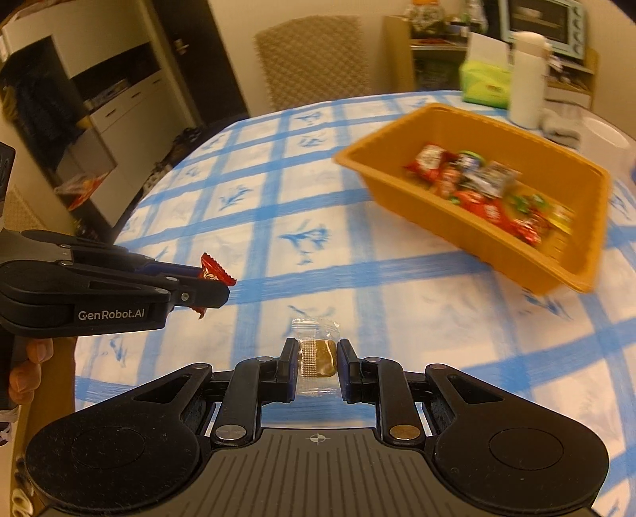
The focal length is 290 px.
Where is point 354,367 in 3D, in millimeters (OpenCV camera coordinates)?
(13, 33, 101)

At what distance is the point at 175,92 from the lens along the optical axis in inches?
94.74

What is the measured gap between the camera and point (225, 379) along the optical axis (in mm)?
86

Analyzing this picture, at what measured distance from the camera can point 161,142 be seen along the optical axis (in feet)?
7.663

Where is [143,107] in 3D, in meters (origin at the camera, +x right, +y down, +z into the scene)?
(-1.559, -1.499, 2.013)

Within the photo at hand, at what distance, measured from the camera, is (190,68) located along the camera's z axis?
2339 mm

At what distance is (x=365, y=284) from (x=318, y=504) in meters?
0.238

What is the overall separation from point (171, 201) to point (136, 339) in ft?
0.868

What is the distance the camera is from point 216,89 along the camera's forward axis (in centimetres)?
254.4

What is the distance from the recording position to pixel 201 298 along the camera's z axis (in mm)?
162

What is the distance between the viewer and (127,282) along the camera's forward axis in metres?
0.113

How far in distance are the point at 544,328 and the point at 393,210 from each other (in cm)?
19.9

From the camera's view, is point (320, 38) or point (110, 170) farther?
point (110, 170)

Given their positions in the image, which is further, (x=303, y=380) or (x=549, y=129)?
(x=549, y=129)

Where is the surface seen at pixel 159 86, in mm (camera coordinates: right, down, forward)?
(-1553, -1851, 2187)

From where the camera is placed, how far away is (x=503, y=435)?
4.9cm

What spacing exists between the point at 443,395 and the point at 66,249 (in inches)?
7.64

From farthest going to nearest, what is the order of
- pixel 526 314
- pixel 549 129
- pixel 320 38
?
pixel 320 38 → pixel 549 129 → pixel 526 314

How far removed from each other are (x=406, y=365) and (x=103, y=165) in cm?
244.1

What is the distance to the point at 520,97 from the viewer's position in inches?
14.36

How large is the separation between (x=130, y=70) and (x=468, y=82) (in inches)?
116.96

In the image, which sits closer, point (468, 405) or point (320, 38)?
point (468, 405)

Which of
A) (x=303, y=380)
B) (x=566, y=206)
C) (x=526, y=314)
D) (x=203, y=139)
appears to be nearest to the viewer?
(x=303, y=380)
